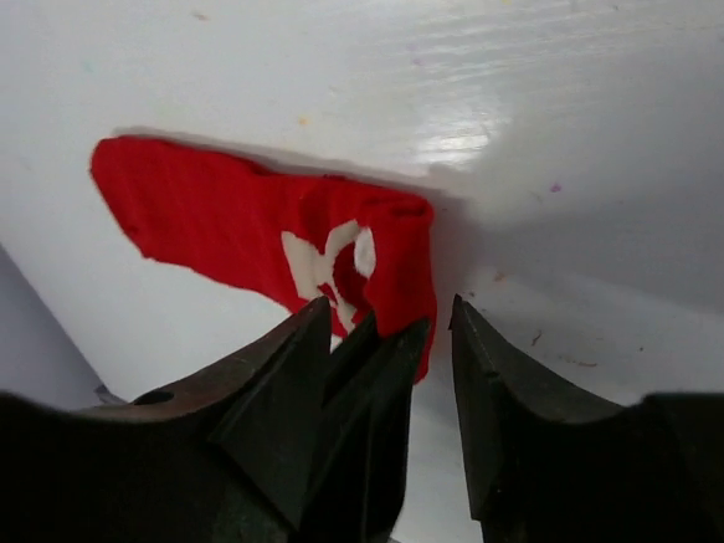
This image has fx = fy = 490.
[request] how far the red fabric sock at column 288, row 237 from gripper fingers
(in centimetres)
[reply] 7.3 cm
